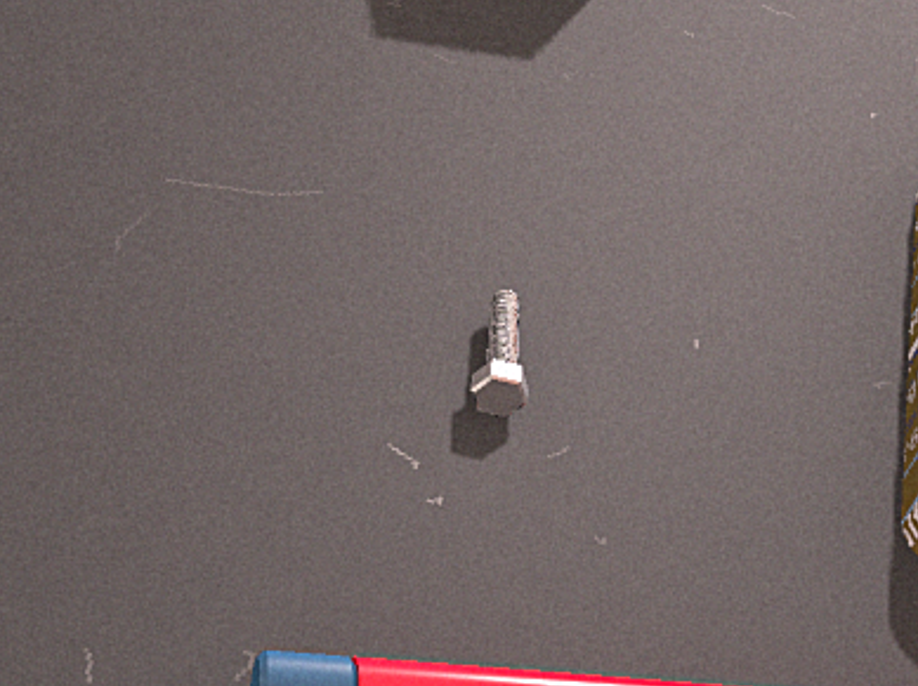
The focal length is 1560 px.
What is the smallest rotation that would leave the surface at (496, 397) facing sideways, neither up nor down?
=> About 0°.
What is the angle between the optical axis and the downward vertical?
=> About 53°.
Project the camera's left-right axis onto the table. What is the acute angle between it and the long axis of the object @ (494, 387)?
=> About 87°.
